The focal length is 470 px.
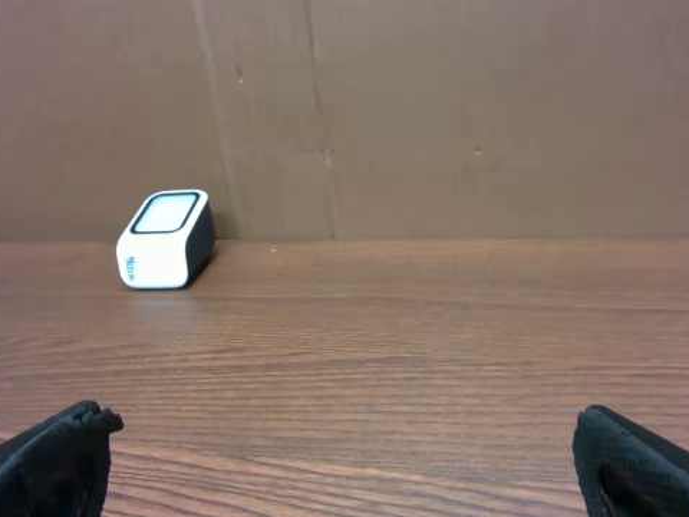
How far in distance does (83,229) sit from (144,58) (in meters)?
0.313

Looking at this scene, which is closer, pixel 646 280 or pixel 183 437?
pixel 183 437

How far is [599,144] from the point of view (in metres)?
0.538

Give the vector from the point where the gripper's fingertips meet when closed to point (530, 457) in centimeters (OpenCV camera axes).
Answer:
(11.9, 9.4, 20.3)

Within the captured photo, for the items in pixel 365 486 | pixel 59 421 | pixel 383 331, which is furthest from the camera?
pixel 383 331

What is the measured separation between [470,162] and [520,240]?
0.121 metres

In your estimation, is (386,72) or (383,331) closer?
(383,331)

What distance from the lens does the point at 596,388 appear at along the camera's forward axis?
34.8cm

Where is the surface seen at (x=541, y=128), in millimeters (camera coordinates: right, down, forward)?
(234, -154, 544)

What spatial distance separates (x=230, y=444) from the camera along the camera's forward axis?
336 millimetres

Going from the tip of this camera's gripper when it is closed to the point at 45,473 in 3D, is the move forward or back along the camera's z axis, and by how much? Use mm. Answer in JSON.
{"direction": "back", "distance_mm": 19}

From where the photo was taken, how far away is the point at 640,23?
1.562ft

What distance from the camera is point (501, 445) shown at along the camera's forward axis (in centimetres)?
30.9

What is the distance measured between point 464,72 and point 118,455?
510 millimetres

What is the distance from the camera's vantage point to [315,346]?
1.422ft

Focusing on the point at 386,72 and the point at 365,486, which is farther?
the point at 386,72

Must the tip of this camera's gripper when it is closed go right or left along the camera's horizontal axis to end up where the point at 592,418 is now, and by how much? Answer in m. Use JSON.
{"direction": "right", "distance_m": 0.046}

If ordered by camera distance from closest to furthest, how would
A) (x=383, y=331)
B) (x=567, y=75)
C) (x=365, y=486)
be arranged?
(x=365, y=486), (x=383, y=331), (x=567, y=75)

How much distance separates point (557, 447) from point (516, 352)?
10.4 centimetres

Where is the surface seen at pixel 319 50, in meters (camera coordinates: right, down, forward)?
(-0.030, -0.251, 0.561)

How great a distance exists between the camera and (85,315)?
0.533m

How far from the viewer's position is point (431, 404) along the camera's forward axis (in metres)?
0.352

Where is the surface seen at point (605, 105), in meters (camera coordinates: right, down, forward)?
(0.296, -0.174, 0.518)

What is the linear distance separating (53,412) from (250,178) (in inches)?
14.83

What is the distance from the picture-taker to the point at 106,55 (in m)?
0.623

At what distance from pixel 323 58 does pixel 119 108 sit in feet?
1.003

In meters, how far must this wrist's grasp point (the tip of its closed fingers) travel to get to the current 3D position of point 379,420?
0.263
